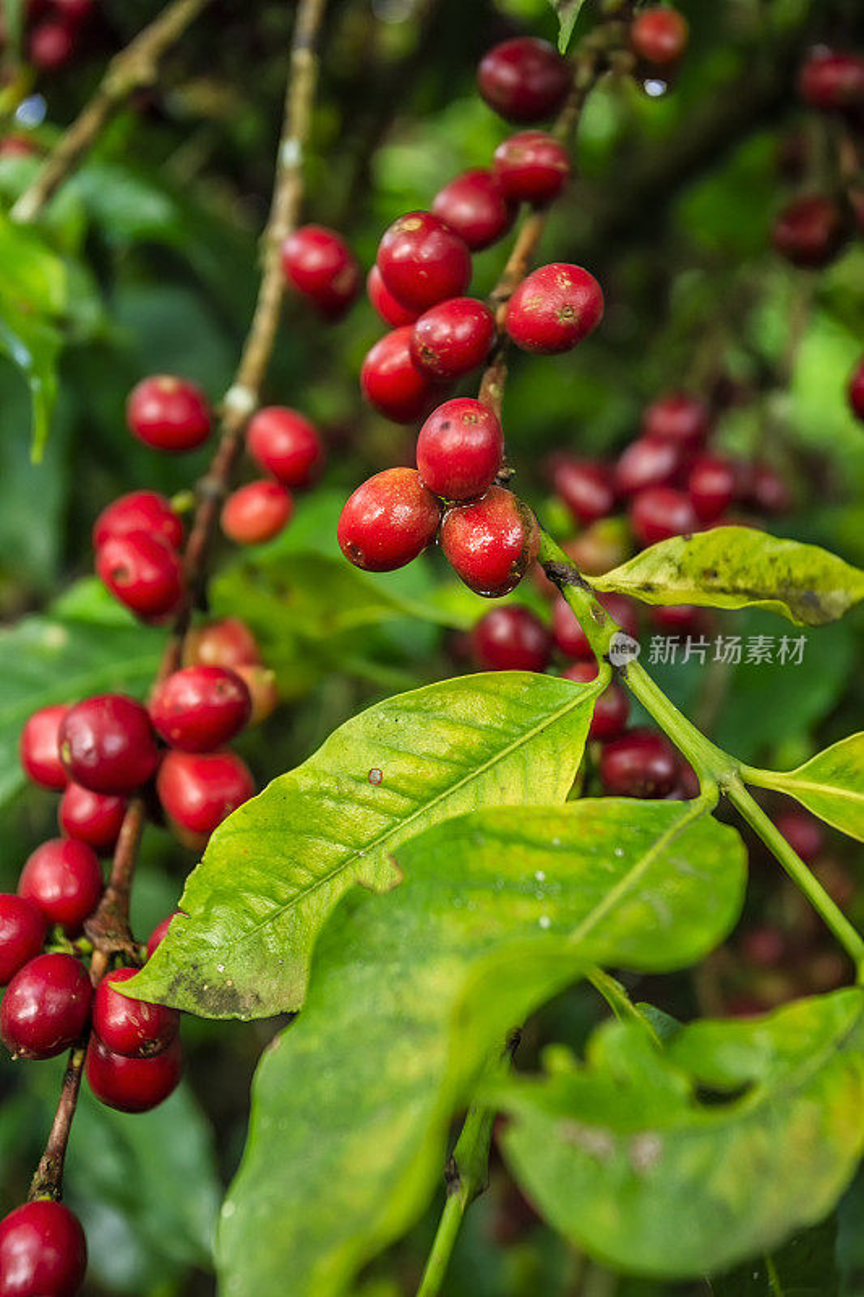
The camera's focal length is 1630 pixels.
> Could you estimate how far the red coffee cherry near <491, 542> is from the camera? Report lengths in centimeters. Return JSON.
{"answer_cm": 23}
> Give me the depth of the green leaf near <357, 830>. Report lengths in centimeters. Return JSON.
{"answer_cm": 23}
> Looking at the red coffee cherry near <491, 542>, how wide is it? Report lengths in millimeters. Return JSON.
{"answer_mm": 14}
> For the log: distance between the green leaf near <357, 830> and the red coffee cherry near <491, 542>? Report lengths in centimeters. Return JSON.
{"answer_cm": 4}
